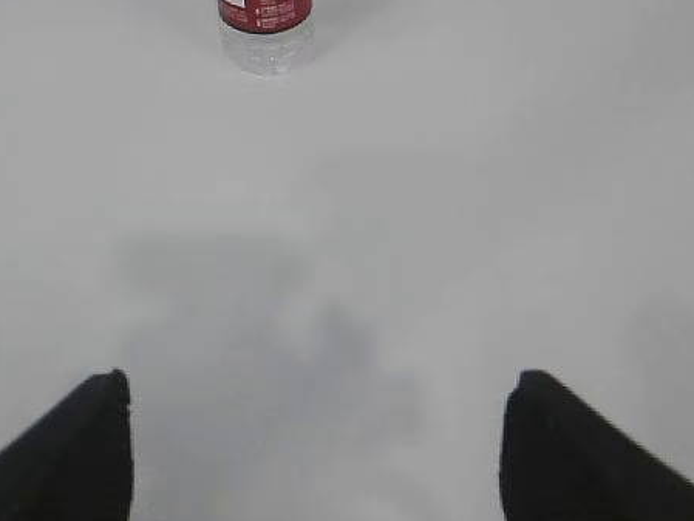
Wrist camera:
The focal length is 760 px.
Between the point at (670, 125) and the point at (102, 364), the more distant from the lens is the point at (670, 125).
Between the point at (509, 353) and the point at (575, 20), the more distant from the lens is the point at (575, 20).
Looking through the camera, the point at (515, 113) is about forty-eight centimetres away.
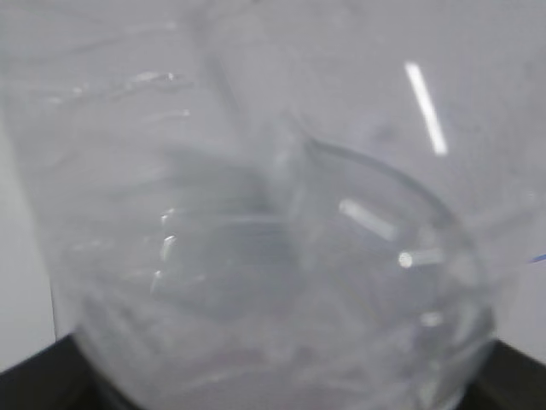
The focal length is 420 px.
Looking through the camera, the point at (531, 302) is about thirty-seven centimetres away.
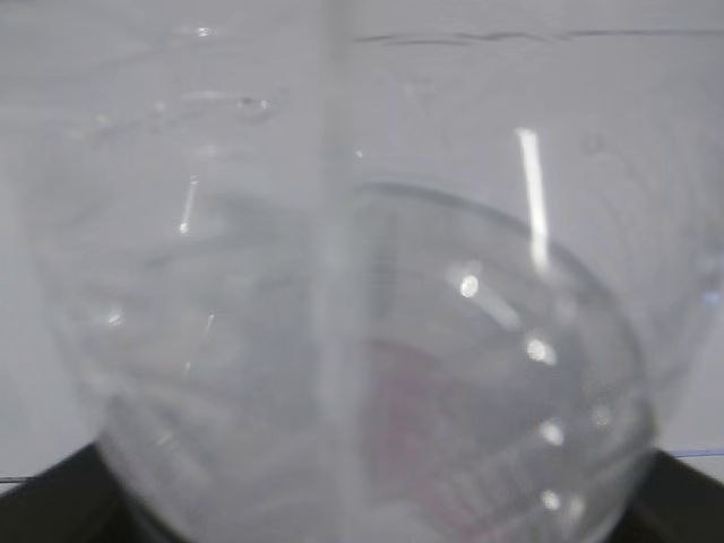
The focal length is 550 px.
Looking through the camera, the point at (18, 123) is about forty centimetres away.
